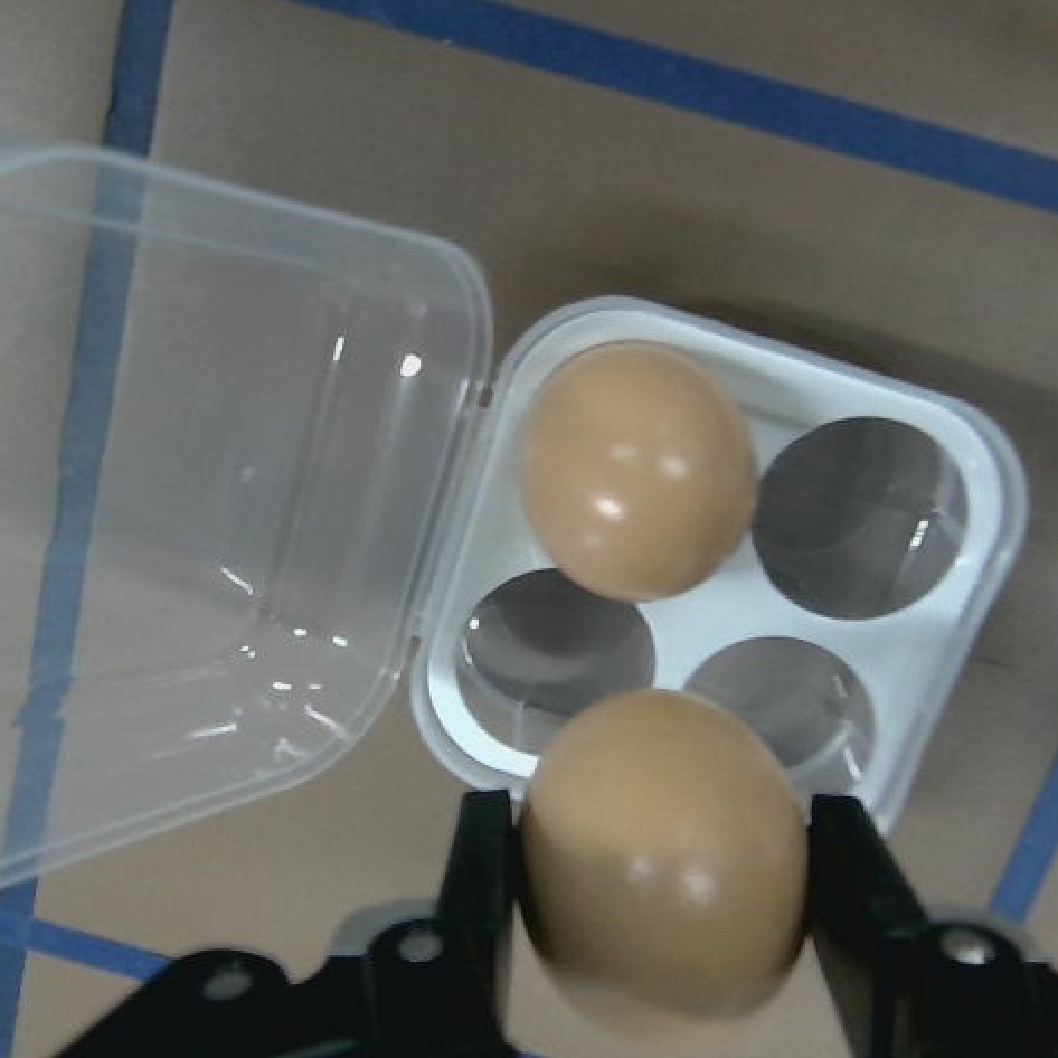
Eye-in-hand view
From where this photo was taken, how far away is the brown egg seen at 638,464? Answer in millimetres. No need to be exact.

165 mm

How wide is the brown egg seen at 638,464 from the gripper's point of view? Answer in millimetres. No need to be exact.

42 mm

